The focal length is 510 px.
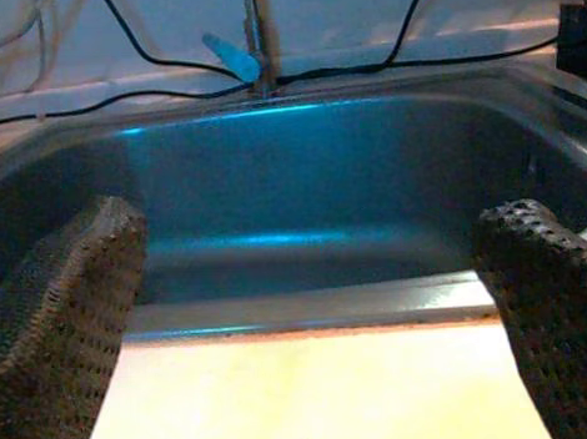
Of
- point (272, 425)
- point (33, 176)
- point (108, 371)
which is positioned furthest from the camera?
point (33, 176)

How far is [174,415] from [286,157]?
41.0cm

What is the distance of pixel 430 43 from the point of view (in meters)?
0.585

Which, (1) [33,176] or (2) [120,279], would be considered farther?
(1) [33,176]

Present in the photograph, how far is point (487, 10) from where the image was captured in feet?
1.864

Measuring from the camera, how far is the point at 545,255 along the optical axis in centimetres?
8.0

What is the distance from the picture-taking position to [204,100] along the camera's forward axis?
601mm

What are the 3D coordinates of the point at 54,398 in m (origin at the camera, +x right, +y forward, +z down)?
(-0.030, 0.064, 0.023)

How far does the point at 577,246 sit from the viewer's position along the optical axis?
77 mm

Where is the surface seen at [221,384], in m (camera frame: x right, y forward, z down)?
(-0.025, 0.173, 0.056)

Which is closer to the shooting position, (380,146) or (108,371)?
(108,371)

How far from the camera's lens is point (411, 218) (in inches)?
21.52

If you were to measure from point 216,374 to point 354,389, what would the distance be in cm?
4.8

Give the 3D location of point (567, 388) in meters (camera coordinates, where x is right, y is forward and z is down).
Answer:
(0.040, 0.077, 0.025)

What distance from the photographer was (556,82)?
1.485 feet

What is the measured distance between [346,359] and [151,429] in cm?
6.7

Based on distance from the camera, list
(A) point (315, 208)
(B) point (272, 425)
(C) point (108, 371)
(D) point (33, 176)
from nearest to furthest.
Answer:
1. (C) point (108, 371)
2. (B) point (272, 425)
3. (D) point (33, 176)
4. (A) point (315, 208)

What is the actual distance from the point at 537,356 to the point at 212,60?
57.2 centimetres

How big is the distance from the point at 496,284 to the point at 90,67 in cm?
63.6

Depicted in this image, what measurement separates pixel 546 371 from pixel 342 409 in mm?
85

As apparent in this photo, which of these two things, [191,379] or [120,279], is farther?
[191,379]

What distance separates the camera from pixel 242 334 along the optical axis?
194 mm

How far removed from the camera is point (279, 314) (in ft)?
0.654
